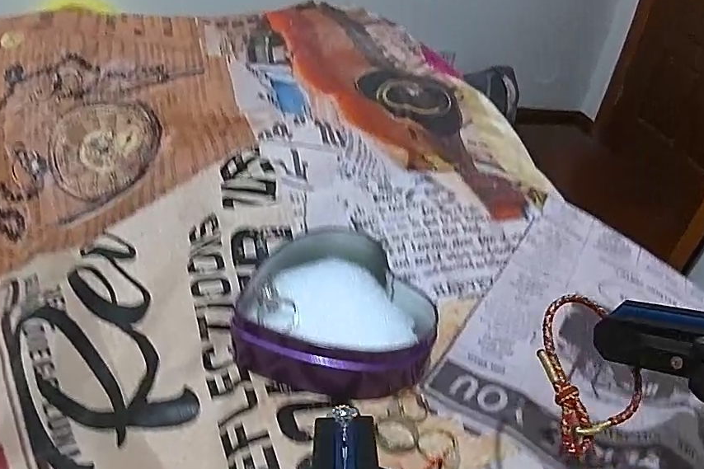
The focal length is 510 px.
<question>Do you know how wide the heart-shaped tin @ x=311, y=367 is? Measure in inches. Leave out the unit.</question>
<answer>3.8</answer>
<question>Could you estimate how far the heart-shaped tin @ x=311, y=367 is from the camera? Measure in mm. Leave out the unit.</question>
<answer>236</answer>
